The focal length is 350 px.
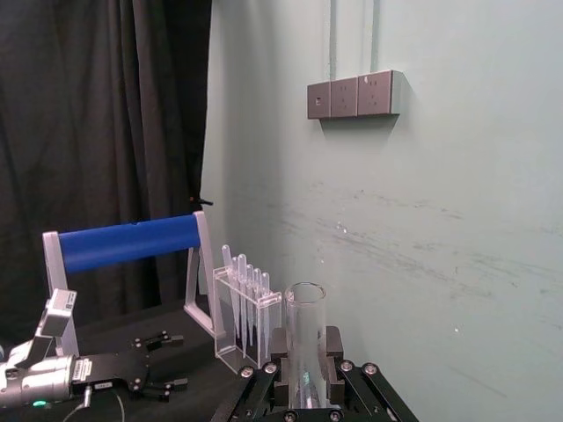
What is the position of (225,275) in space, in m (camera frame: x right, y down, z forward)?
(-0.114, 0.114, 0.668)

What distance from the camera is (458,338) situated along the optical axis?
702 mm

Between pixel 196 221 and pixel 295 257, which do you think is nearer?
pixel 196 221

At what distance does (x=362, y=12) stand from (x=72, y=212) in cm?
108.5

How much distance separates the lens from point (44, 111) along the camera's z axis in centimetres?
108.7

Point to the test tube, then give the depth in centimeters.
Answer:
(305, 344), 14.8 centimeters

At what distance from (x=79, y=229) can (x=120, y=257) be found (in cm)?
67.2

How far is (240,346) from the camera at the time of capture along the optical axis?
723 mm

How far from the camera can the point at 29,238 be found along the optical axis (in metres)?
1.138

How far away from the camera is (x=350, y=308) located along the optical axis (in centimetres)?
94.3

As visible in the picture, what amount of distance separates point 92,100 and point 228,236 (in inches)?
27.87

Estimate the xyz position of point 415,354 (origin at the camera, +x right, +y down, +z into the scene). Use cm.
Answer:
(30.1, 31.8, 79.2)

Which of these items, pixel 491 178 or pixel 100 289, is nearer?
pixel 491 178

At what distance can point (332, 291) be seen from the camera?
39.32 inches

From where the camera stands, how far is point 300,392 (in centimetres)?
14.9

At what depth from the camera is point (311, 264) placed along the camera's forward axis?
1.054 meters

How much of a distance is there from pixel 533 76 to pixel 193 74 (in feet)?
3.231

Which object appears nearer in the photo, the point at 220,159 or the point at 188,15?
the point at 188,15
